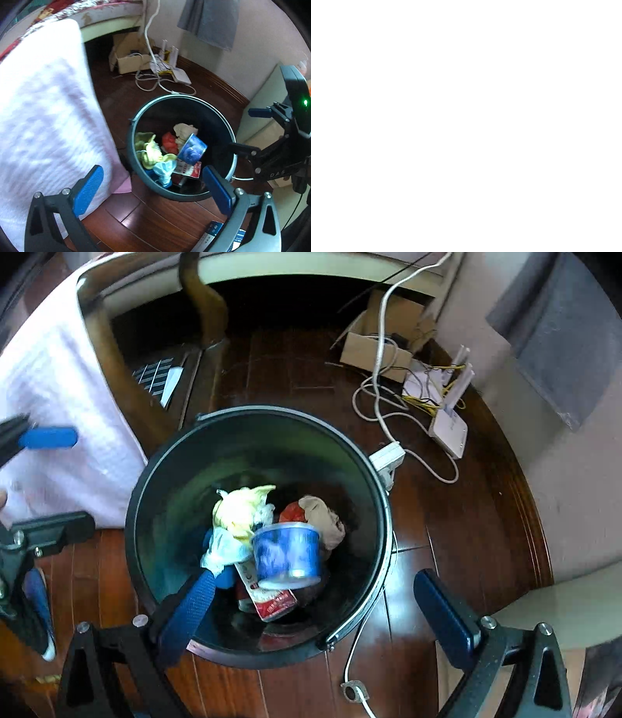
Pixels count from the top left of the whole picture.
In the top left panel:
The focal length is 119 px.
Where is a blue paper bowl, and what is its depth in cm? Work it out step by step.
Pixel: (192, 149)
Edges: (184, 162), (200, 139)
Apparent size = √((200 − 184)² + (162 − 139)²) = 28 px
Physical size ≈ 7.0 cm
Distance from the camera = focal length × physical size / apparent size = 119 × 7.0 / 28 = 29.8 cm
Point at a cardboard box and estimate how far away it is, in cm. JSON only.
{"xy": [128, 59], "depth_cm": 59.4}
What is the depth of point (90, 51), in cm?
64.5
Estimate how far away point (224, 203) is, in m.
0.061
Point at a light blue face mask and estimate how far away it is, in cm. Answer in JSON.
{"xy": [164, 170], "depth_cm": 29.5}
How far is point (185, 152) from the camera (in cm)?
27.9
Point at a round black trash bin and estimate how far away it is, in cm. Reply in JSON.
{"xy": [219, 120], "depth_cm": 26.2}
